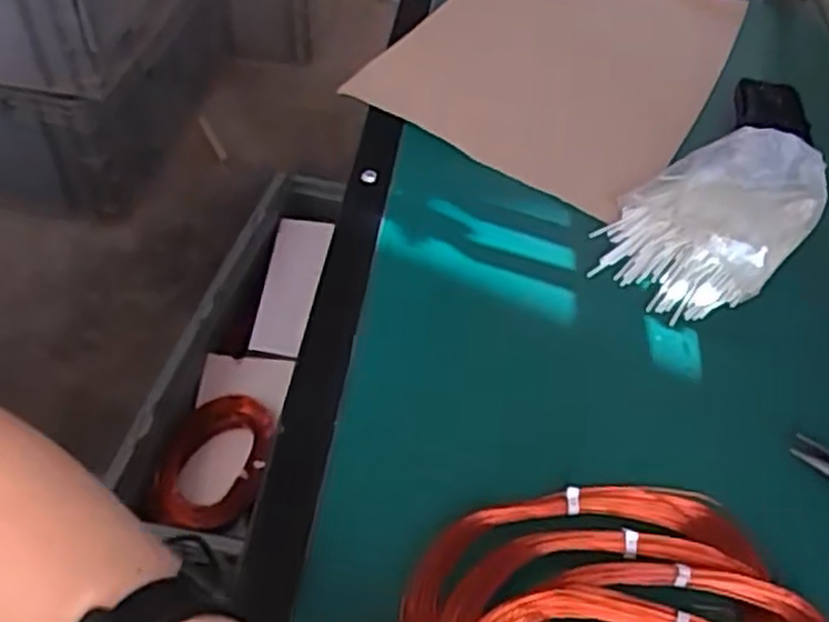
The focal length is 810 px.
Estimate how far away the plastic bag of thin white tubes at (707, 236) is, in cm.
54.3
